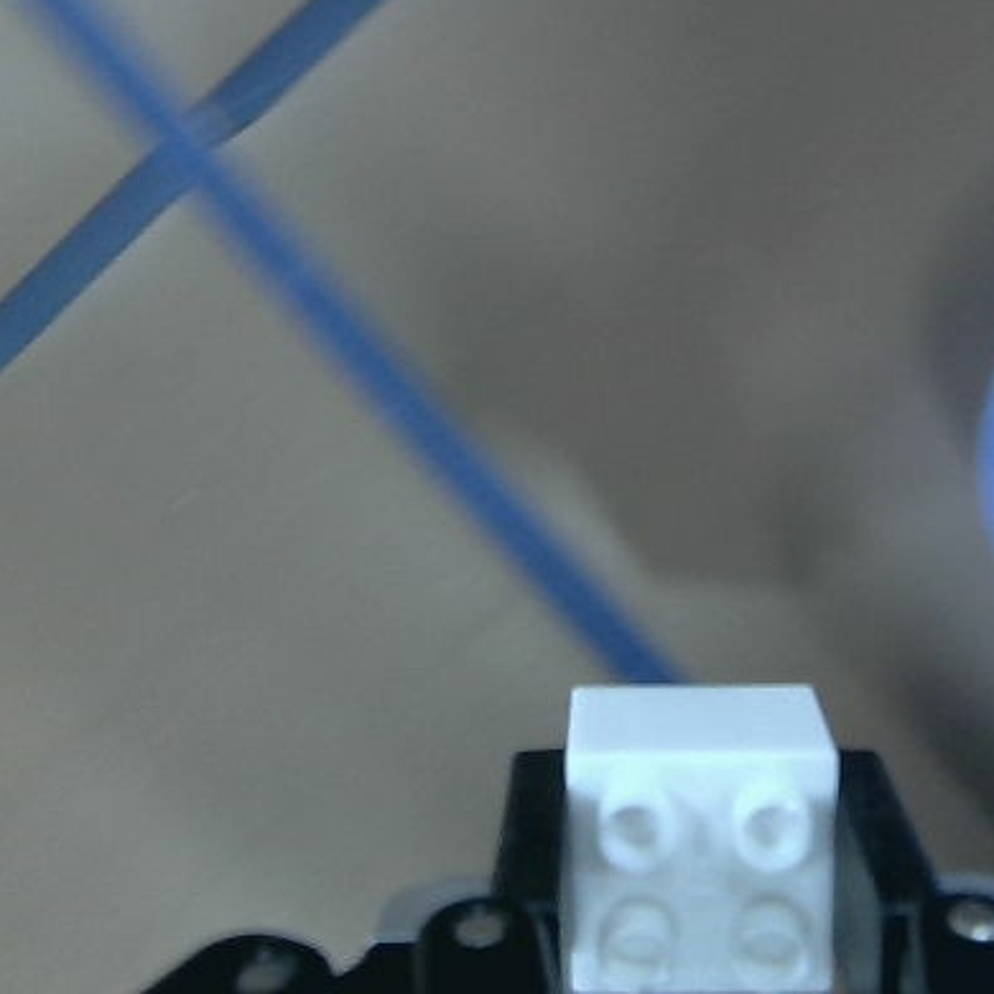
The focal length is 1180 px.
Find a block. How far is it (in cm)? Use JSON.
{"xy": [702, 788], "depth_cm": 13.6}
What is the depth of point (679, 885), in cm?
13.6
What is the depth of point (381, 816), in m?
0.24
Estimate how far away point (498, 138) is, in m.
0.22
